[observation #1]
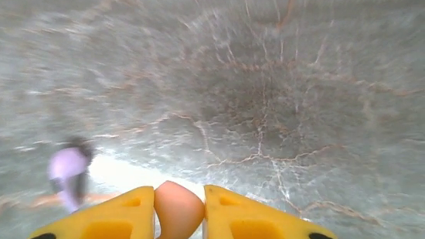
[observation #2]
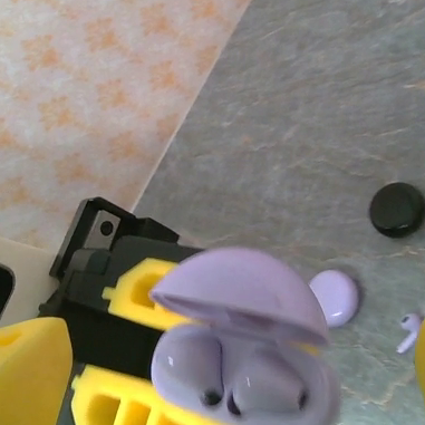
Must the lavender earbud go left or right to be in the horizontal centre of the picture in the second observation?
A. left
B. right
A
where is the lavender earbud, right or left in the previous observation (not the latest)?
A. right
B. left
B
